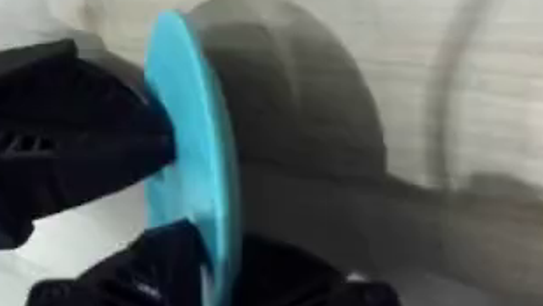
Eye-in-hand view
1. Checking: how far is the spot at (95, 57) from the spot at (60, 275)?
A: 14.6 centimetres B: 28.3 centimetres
A
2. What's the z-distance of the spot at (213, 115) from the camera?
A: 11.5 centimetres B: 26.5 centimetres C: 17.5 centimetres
C
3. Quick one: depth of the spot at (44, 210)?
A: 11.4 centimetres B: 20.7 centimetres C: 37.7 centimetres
B
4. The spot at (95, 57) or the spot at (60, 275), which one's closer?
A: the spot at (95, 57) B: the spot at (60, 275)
A
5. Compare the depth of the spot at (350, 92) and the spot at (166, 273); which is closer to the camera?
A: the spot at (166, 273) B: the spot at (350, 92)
A
